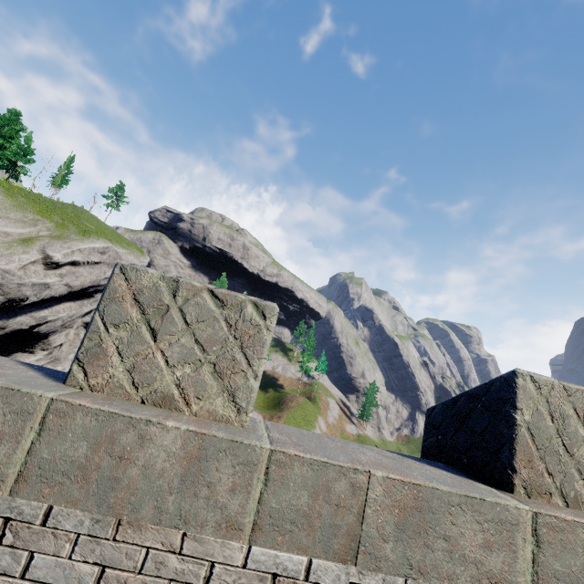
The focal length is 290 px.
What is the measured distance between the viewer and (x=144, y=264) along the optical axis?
43.5 m

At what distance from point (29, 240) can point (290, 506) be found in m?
39.9

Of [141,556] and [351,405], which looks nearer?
[141,556]

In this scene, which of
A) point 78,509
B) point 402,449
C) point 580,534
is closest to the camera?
point 78,509

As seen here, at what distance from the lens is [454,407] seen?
310cm

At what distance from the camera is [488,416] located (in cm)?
266

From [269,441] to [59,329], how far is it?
150ft

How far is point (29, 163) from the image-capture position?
39656 millimetres

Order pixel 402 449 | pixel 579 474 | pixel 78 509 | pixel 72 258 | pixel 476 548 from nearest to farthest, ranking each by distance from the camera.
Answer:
pixel 78 509 → pixel 476 548 → pixel 579 474 → pixel 72 258 → pixel 402 449

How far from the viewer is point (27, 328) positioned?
32531mm

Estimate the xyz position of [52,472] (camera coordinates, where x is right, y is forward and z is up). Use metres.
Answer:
(-1.35, 1.65, -1.02)

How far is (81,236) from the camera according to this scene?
113 ft

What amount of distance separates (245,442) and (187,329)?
3.09ft

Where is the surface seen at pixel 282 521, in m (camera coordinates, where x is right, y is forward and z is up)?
(-0.06, 1.76, -1.39)

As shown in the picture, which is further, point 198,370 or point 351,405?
point 351,405

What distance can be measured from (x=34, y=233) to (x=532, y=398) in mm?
41923

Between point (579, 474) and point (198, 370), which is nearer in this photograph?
point (198, 370)

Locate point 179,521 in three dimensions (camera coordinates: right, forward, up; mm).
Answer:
(-651, 1686, -1325)

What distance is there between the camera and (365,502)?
1.85 meters

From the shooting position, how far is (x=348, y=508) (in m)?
1.84

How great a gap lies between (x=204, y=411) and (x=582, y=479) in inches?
122

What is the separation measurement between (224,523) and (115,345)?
4.61ft

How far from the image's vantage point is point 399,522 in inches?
72.6
